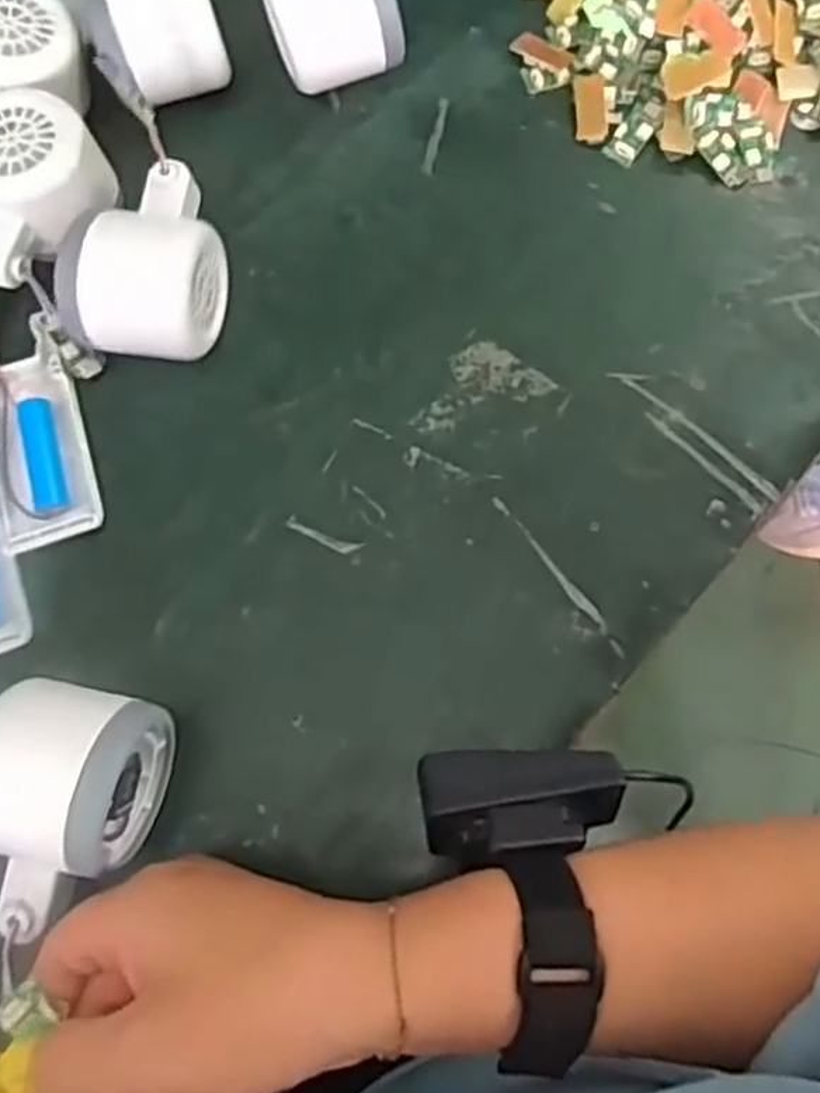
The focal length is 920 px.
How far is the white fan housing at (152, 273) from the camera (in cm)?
39.5
